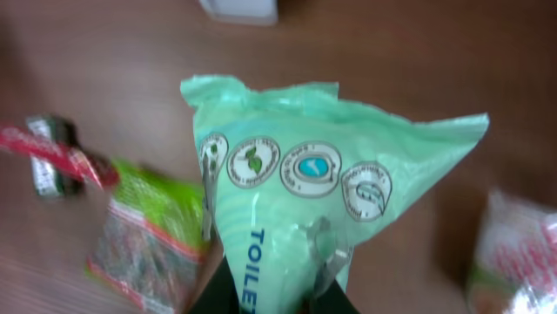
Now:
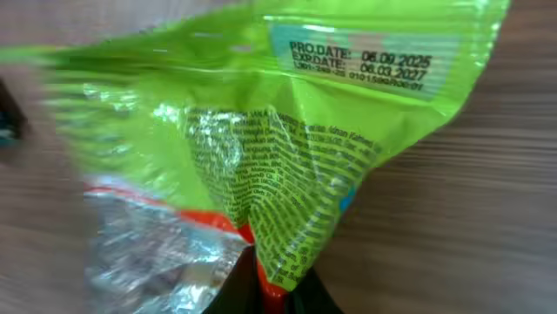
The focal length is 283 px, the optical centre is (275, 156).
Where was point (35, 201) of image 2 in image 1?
[74, 222]
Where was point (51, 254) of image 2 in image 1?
[73, 248]
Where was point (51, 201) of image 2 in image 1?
[84, 223]
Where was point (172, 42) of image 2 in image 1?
[160, 179]
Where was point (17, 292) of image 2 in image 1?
[41, 267]
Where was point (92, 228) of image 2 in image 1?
[102, 238]
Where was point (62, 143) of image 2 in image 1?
[100, 200]
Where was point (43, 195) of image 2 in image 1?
[80, 220]
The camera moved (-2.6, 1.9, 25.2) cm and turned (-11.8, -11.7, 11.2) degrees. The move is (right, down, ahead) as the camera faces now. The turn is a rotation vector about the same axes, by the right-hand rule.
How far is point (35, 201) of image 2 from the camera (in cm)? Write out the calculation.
In image 1: (74, 222)
Lens distortion: small
With the camera's turn undone = (74, 222) rotated by (11.8, 11.7, -11.2) degrees = (164, 186)
Disparity in x = 164 - 35 = 129 px
Pixels from centre = 164 - 275 = -111 px
Depth = (focal length * move right - pixels from centre * move ahead) / disparity = (283 * (-2.6) - (-111) * 25.2) / 129 = (-735.8 - (-2797.2)) / 129 = 2061.4 / 129 = 16.0 cm
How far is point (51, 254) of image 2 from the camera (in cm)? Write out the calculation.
In image 1: (73, 248)
Lens distortion: small
With the camera's turn undone = (73, 248) rotated by (11.8, 11.7, -11.2) degrees = (170, 207)
Disparity in x = 170 - 51 = 119 px
Pixels from centre = 170 - 275 = -105 px
Depth = (focal length * move right - pixels from centre * move ahead) / disparity = (283 * (-2.6) - (-105) * 25.2) / 119 = (-735.8 - (-2646)) / 119 = 1910.2 / 119 = 16.1 cm
